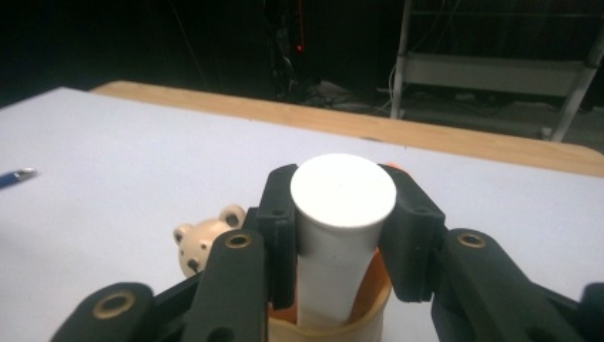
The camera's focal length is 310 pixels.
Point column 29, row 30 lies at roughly 0.876m from the camera.
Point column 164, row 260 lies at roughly 0.230m from the camera.
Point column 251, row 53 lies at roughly 1.485m from the camera.
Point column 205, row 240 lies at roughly 0.090m from the camera.
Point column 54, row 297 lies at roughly 0.209m from the camera.
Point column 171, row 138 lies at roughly 0.382m from the camera.
